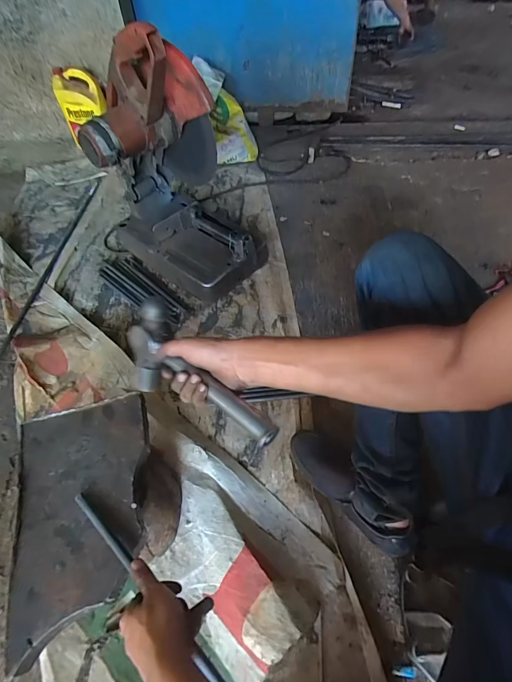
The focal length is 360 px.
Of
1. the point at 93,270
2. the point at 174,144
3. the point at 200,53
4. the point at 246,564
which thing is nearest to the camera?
the point at 246,564

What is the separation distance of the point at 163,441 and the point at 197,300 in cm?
43.3

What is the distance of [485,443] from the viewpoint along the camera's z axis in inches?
14.80

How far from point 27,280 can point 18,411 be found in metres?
0.455

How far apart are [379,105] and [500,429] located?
198.4cm

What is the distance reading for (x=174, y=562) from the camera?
63.4cm

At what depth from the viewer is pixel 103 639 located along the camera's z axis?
1.883 feet

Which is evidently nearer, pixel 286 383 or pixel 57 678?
pixel 286 383

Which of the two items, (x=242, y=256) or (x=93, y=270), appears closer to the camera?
(x=242, y=256)

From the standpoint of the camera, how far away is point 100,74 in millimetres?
1612

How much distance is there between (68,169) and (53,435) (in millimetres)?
1440

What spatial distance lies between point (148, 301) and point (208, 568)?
469 millimetres

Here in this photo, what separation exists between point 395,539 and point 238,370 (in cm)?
39.3

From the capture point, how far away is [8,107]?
69.07 inches

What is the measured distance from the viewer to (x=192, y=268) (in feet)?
3.391

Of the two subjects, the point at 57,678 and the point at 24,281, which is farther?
the point at 24,281

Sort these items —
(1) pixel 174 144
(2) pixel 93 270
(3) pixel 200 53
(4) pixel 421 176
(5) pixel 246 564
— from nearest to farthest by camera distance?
(5) pixel 246 564 → (1) pixel 174 144 → (2) pixel 93 270 → (4) pixel 421 176 → (3) pixel 200 53

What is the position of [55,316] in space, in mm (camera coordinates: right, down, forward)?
(-558, -67, 1003)

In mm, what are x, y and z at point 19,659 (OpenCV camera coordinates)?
(-259, 348, 394)

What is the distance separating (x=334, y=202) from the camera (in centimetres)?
128.5

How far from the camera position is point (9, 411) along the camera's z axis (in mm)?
835

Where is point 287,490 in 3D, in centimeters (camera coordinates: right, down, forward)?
(6.0, 28.8, 69.3)

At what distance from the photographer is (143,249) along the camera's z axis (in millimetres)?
1123
